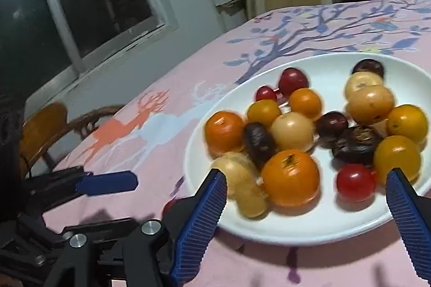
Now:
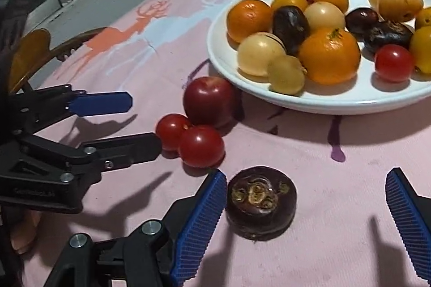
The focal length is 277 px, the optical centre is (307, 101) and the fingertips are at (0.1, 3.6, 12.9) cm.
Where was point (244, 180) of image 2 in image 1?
out of view
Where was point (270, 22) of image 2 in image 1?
[242, 136]
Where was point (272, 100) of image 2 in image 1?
[229, 232]
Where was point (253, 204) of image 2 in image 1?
out of view
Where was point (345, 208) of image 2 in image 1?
out of view
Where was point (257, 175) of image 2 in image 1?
out of view
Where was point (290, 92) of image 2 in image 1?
[253, 216]
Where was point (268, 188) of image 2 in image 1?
out of view
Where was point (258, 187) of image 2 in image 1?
out of view
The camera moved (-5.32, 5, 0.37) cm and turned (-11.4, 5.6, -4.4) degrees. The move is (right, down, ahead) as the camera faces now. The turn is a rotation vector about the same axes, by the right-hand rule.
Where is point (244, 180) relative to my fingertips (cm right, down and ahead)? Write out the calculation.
Match in image 1: out of view, so can't triangulate
Estimated depth: about 14.2 cm
Right of the camera: about -3.4 cm
Down from the camera: about 4.2 cm
Offset = (right, down, depth) - fingertips = (-3.4, 4.2, 14.2) - (0.1, 3.6, 12.9) = (-3.5, 0.6, 1.3) cm
Between the fingers? maybe
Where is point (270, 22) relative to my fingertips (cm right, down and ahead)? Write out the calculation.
Match in image 1: (242, 136)
Lens distortion: small
With the camera's turn undone = (242, 136) rotated by (11.4, -5.6, 4.4) degrees = (212, 75)
Parallax in x = 212 - 270 = -58 px
Pixels from centre = 212 - 307 = -95 px
Depth = (focal length * move right - pixels from centre * move ahead) / parallax = (277 * (-5.32) - (-95) * 0.37) / (-58) = (-1473.64 - (-35.15)) / (-58) = -1438.49 / (-58) = 24.8 cm
Right of the camera: about -3.4 cm
Down from the camera: about -7.3 cm
Offset = (right, down, depth) - fingertips = (-3.4, -7.3, 24.8) - (0.1, 3.6, 12.9) = (-3.5, -10.9, 11.9) cm
Between the fingers? no
